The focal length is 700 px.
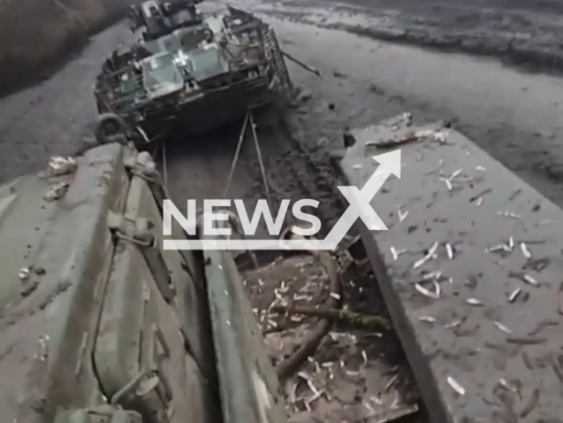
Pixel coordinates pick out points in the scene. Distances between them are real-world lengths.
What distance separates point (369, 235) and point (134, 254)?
1.00 metres

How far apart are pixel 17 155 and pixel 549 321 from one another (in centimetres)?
616

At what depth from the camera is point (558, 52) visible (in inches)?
213

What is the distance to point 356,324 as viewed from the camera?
9.63 feet

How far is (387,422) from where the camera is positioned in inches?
94.9

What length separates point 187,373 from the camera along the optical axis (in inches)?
82.2

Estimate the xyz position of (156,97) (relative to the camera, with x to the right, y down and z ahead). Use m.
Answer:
(-1.00, -0.91, 5.65)

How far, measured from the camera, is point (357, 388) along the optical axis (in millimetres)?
2658

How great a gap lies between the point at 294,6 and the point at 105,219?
846 centimetres

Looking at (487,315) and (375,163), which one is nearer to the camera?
(487,315)

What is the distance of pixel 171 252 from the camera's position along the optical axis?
2.68m

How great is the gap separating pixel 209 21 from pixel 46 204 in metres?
5.00

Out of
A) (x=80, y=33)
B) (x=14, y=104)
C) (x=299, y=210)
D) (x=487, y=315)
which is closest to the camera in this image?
(x=487, y=315)

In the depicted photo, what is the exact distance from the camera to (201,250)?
3.09 meters

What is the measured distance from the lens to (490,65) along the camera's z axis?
19.1 feet

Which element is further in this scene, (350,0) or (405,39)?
(350,0)

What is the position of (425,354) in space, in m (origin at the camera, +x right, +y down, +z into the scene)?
(0.41, 0.41, 2.01)

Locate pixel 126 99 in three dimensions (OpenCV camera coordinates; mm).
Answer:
(-1293, -934, 5880)

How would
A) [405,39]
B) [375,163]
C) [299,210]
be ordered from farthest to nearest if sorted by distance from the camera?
[405,39] > [299,210] > [375,163]

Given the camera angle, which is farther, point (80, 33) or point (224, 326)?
point (80, 33)

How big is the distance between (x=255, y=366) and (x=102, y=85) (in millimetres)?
4500

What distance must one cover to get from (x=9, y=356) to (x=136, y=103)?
4449mm

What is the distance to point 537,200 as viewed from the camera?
257cm
